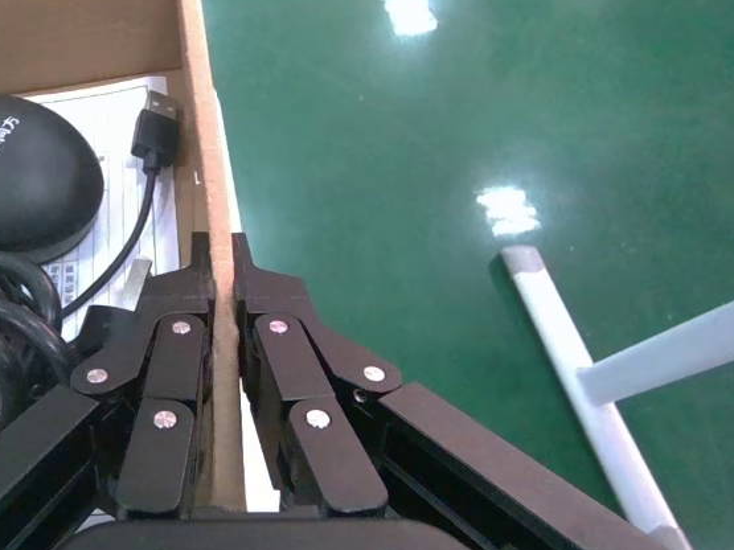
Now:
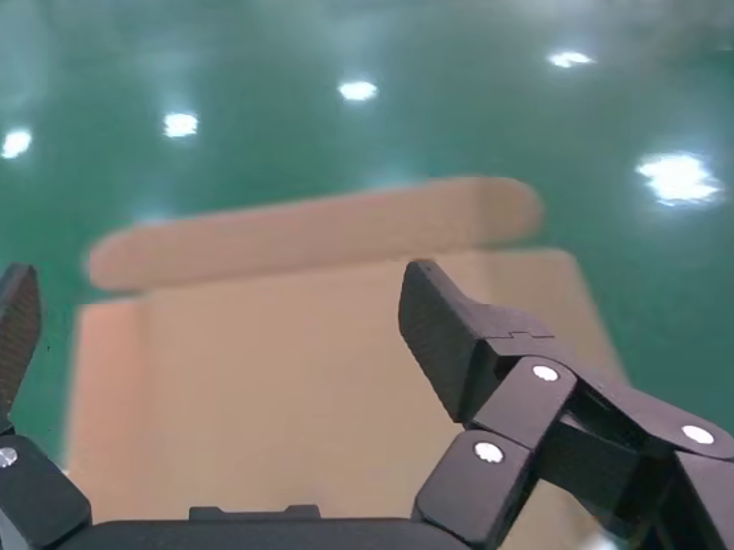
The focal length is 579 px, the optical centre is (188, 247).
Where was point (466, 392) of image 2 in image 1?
on the gripper
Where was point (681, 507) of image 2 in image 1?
on the gripper
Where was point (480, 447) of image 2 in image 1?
on the gripper
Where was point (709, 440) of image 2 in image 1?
on the gripper
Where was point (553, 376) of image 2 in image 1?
on the gripper
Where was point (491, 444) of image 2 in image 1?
on the gripper
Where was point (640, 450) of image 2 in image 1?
on the gripper
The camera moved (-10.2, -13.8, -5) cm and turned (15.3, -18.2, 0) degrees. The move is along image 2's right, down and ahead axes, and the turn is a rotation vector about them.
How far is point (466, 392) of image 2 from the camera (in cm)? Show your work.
In image 1: it moves with the camera, so can't triangulate
Depth ≈ 11.8 cm
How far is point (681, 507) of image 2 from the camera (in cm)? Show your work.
In image 1: it moves with the camera, so can't triangulate
Depth ≈ 7.9 cm
